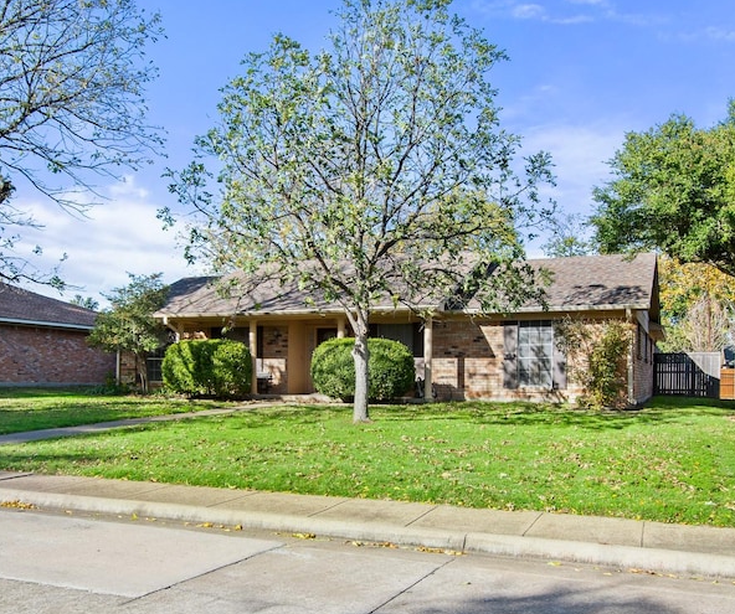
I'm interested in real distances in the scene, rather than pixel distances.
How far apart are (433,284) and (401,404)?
5.59 meters

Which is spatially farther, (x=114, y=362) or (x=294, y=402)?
(x=114, y=362)

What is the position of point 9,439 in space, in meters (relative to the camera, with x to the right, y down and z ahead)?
(-6.28, 2.33, 13.32)

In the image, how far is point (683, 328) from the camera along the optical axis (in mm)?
42950

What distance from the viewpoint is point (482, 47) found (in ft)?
47.8

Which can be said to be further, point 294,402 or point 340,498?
point 294,402

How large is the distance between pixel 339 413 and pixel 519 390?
5.84 metres

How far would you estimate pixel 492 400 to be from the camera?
21.2 m

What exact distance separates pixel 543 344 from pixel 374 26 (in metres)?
9.97

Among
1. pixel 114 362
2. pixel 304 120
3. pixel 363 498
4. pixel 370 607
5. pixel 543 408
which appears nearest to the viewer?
pixel 370 607

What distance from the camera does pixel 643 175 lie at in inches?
761

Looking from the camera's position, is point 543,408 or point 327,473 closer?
point 327,473

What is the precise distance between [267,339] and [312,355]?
7.09 ft

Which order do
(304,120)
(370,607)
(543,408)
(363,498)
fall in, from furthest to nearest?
(543,408) → (304,120) → (363,498) → (370,607)

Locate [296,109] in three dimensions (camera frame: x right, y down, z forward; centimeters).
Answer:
(-137, -378, 1446)

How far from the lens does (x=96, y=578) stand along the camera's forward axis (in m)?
5.80

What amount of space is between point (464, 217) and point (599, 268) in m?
9.59

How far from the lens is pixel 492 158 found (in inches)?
595

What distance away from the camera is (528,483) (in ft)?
29.9

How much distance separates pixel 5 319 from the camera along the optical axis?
28681 millimetres

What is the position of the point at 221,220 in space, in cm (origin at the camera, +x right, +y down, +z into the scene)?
(-284, -169, 1473)

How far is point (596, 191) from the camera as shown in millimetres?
21142

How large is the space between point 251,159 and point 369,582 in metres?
10.5
